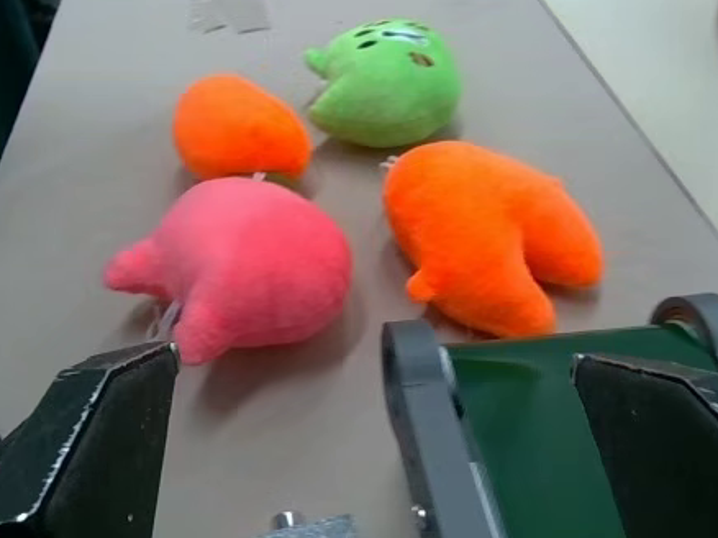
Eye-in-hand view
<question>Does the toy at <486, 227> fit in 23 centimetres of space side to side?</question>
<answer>Yes</answer>
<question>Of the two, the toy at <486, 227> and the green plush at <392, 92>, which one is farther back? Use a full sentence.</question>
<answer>As for the toy at <486, 227> and the green plush at <392, 92>, the farther away is the green plush.</answer>
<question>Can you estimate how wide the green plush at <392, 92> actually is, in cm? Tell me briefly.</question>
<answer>The green plush at <392, 92> measures 8.0 centimetres across.</answer>
